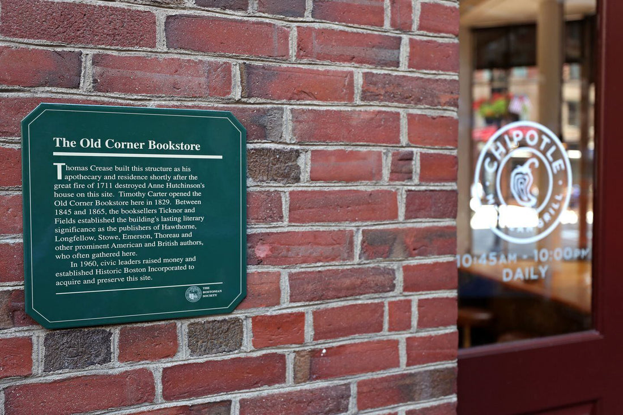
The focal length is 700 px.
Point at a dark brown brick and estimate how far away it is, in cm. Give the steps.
Position in the image: (76, 349)
Endpoints: (44, 354), (110, 344)
Size in the image = sqrt((110 - 44)^2 + (354 - 344)^2) = 67 px
Actual size ≈ 9.1 cm
Distance from the camera = focal length * actual size / size in the image = 700 * 9.1 / 67 = 95.1 cm
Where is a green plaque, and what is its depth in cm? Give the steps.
Position in the image: (132, 214)
Endpoints: (24, 225), (244, 202)
Size in the image = sqrt((244 - 24)^2 + (225 - 202)^2) = 221 px
Actual size ≈ 30.5 cm
Distance from the camera = focal length * actual size / size in the image = 700 * 30.5 / 221 = 96.6 cm
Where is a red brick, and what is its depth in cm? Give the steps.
Position in the image: (161, 76)
Endpoints: (93, 72), (231, 80)
Size in the image = sqrt((231 - 93)^2 + (80 - 72)^2) = 138 px
Actual size ≈ 19.3 cm
Distance from the camera = focal length * actual size / size in the image = 700 * 19.3 / 138 = 97.9 cm
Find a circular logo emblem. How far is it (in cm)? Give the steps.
Position in the image: (521, 182)
Endpoints: (516, 243), (528, 121)
Size in the image = sqrt((528 - 516)^2 + (243 - 121)^2) = 123 px
Actual size ≈ 27.0 cm
Distance from the camera = focal length * actual size / size in the image = 700 * 27.0 / 123 = 153.7 cm
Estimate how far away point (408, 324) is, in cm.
112.4
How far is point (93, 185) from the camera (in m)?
0.939
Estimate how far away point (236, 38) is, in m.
1.009
